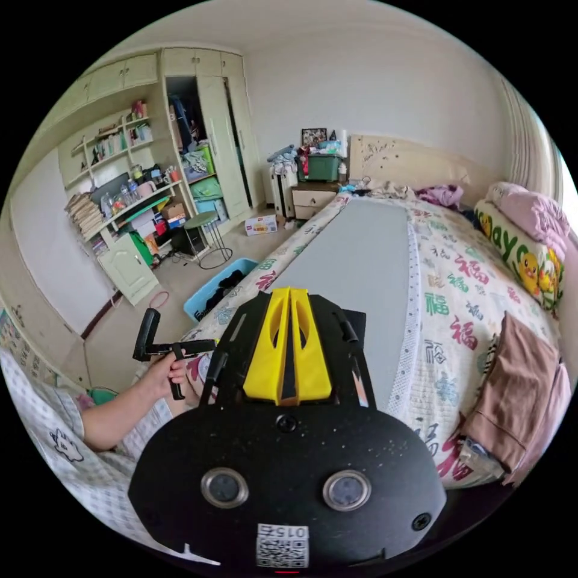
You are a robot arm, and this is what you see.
Report the depth value at the spot at pixel (x=262, y=252). (in metres) -> 1.67
I'd like the distance from the camera to the spot at pixel (x=316, y=315). (in metres) -> 0.09
Say the depth of the spot at pixel (x=277, y=188). (in metres) -> 1.80
Report the point-to-point distance between the spot at pixel (x=167, y=327) and the spot at pixel (x=316, y=315). (in metres) -> 1.46
Do you think the spot at pixel (x=377, y=179) or the spot at pixel (x=223, y=221) is closer to the camera? -> spot at pixel (x=377, y=179)
What's the distance between the spot at pixel (x=410, y=308) and the spot at pixel (x=262, y=252)? (in metres) -> 1.47
